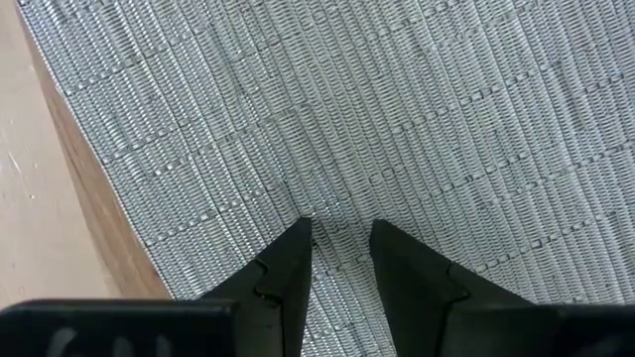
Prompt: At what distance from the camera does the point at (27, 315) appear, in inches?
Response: 1.3 in

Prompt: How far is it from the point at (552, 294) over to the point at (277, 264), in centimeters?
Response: 10.7 cm

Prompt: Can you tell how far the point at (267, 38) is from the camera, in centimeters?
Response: 9.8 cm

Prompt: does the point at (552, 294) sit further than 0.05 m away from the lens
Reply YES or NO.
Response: YES

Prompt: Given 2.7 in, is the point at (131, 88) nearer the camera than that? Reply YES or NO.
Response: NO

